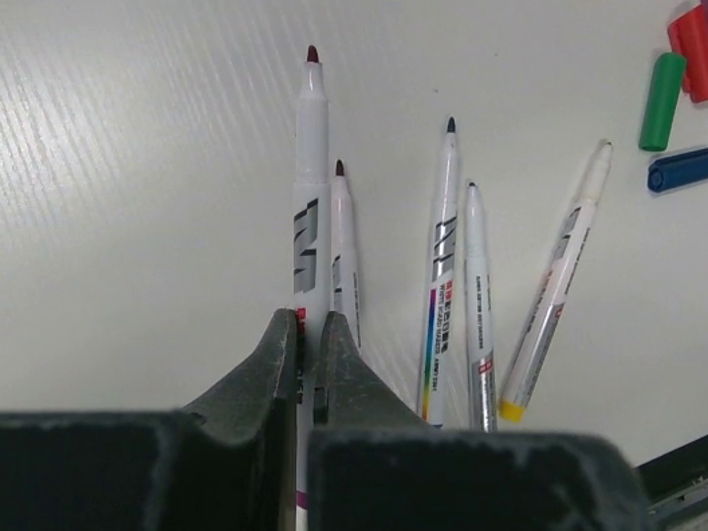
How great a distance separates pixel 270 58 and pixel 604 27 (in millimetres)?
149

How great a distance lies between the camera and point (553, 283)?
0.752 feet

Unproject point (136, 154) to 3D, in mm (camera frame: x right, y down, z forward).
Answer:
(-84, -42, 198)

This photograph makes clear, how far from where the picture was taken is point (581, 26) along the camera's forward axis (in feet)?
0.763

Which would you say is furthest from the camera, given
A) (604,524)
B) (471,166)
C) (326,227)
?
(471,166)

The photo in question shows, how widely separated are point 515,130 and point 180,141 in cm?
14.0

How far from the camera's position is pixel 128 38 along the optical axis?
19.5 cm

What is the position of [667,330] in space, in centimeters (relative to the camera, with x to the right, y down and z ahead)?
(14.7, 3.0, 24.9)

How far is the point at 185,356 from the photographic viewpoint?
0.205 meters

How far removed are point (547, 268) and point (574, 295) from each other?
18 mm

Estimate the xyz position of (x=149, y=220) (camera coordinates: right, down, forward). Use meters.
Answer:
(-0.079, -0.017, 0.200)

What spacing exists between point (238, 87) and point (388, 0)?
0.236ft

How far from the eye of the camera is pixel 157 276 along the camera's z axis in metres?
0.202

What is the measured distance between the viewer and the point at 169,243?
20.2cm

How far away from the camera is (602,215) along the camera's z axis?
239mm

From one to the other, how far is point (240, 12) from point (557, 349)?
0.641 ft

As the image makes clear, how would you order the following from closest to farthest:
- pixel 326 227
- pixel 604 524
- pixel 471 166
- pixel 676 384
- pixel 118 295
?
pixel 604 524 < pixel 326 227 < pixel 118 295 < pixel 471 166 < pixel 676 384

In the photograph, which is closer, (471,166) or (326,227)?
(326,227)

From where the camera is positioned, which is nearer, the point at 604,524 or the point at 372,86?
the point at 604,524

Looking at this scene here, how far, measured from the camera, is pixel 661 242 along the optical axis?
0.806 feet

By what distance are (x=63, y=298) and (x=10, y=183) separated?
1.85 inches

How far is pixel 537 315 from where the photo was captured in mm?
230

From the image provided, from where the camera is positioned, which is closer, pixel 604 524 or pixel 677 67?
pixel 604 524
